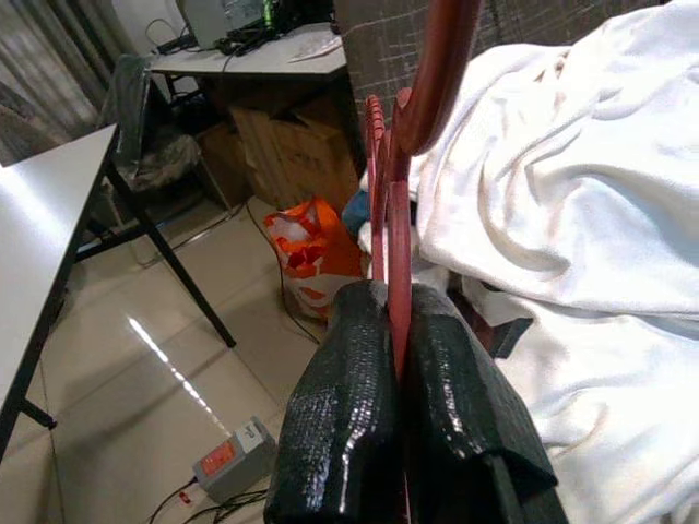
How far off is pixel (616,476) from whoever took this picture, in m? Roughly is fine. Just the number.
0.16

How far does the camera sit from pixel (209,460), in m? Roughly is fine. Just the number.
0.95

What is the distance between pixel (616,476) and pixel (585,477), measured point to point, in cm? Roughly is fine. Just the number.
1

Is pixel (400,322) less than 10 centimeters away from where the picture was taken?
Yes.

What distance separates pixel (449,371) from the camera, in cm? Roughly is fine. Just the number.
6

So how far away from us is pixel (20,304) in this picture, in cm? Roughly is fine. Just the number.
46

